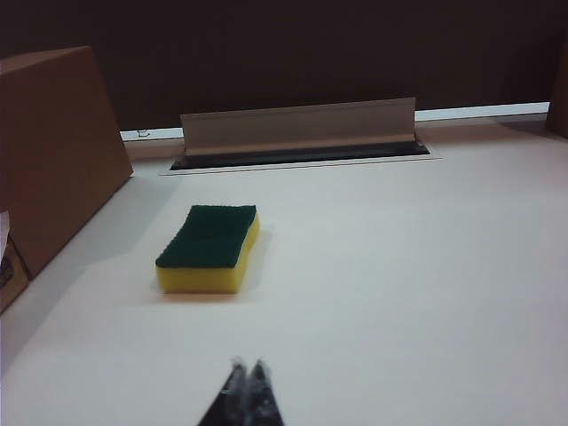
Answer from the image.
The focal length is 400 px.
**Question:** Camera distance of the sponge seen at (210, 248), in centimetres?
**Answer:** 35.7

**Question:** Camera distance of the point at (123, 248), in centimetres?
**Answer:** 42.1

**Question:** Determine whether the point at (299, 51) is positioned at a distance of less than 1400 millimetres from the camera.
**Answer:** Yes.

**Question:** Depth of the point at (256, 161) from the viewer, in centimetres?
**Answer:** 60.1

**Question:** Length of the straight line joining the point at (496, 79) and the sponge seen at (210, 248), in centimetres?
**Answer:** 55.2

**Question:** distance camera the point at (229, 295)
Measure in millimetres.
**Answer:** 344

